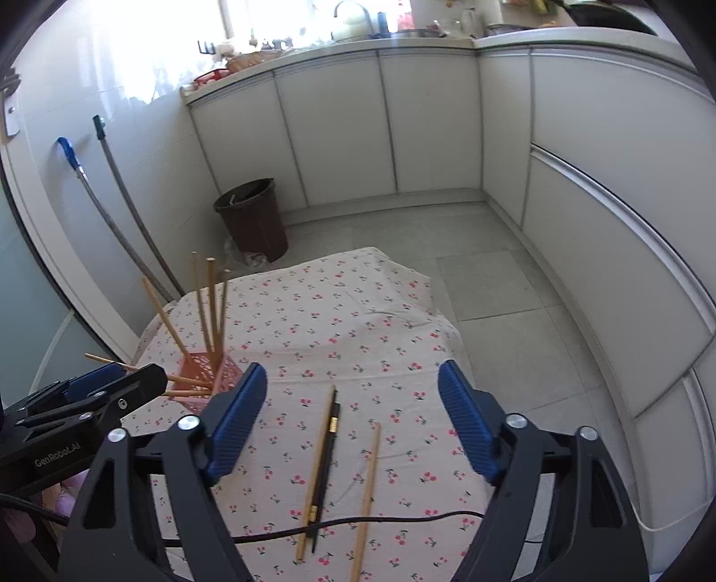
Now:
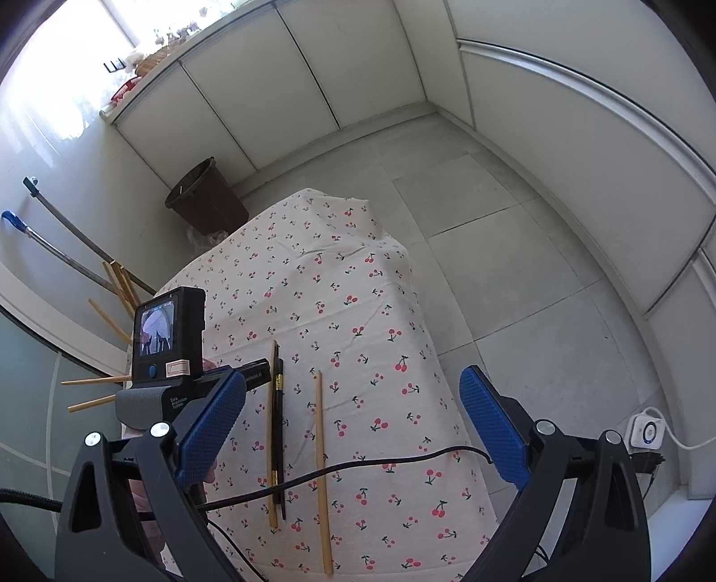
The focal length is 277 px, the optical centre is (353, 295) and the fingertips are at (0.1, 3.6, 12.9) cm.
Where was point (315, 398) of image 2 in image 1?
[371, 446]
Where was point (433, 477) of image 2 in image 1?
[467, 524]
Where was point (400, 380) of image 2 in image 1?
[452, 443]
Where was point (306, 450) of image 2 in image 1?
[353, 491]
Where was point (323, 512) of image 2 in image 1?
[358, 549]
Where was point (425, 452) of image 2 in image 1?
[464, 504]
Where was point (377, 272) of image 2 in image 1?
[440, 348]
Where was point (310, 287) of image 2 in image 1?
[377, 345]
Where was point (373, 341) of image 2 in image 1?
[432, 407]
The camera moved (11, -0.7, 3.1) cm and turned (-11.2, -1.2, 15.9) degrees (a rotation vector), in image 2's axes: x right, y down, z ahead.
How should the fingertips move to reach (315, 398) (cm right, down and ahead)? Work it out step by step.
Match in image 1: (371, 446)
Lens distortion: too large to triangulate
Depth by eye ≈ 29.1 cm
Right of the camera ≈ -4.2 cm
Down from the camera ≈ 11.5 cm
Offset = (right, down, depth) - fingertips = (-4.2, 11.5, 29.1) - (0.1, 3.6, 12.9) = (-4.3, 7.9, 16.2) cm
Between the fingers? no
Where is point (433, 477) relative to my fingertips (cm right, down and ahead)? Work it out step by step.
Match in image 1: (467, 524)
Lens distortion: too large to triangulate
Depth by eye ≈ 20.6 cm
Right of the camera ≈ 7.4 cm
Down from the camera ≈ 16.7 cm
Offset = (right, down, depth) - fingertips = (7.4, 16.7, 20.6) - (0.1, 3.6, 12.9) = (7.3, 13.1, 7.7) cm
Between the fingers? no
